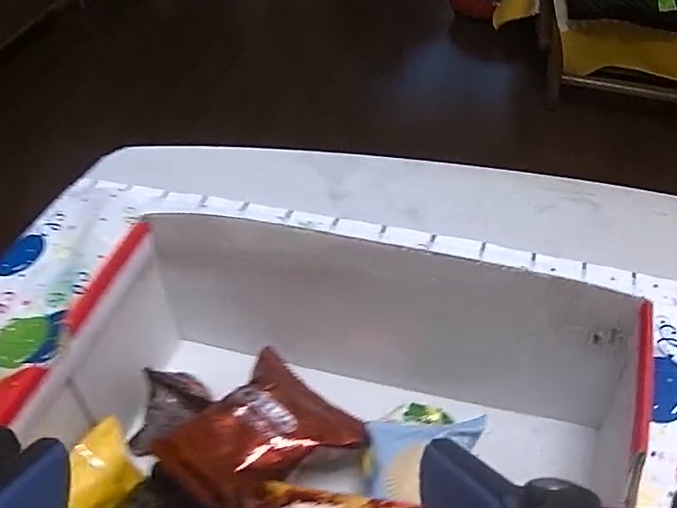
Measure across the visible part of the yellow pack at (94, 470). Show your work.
Physical span: about 4.1 cm
Edge pixels: (70, 447), (125, 501)
Span in the image = sqrt((125 - 70)^2 + (501 - 447)^2) = 77 px
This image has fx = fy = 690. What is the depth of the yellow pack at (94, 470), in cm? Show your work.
Depth = focal length * physical span / span in the image = 690 * 4.1 / 77 = 36.7 cm
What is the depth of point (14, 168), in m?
2.069
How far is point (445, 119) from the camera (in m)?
1.892
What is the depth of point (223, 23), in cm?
263.3
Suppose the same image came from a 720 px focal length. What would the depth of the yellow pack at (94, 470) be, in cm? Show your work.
Depth = focal length * physical span / span in the image = 720 * 4.1 / 77 = 38.3 cm
